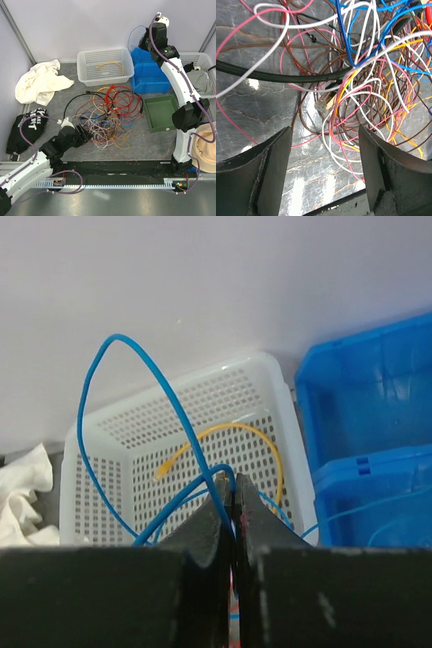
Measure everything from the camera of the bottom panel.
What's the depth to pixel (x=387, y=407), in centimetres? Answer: 44.6 centimetres
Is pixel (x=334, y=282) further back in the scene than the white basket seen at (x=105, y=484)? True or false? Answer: False
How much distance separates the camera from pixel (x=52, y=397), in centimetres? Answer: 55.3 centimetres
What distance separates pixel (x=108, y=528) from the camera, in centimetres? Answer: 54.1 centimetres
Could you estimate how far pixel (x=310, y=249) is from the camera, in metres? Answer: 0.303 metres
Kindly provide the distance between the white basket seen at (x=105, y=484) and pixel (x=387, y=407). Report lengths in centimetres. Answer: 43.1 centimetres
